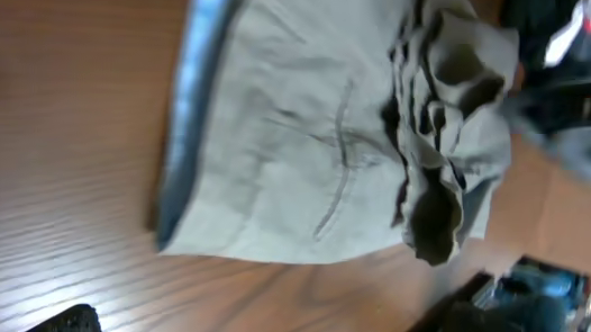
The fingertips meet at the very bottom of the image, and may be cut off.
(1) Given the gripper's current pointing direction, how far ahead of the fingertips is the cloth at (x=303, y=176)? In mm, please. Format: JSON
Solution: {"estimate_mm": 142}
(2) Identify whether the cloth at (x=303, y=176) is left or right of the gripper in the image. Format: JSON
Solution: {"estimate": "right"}
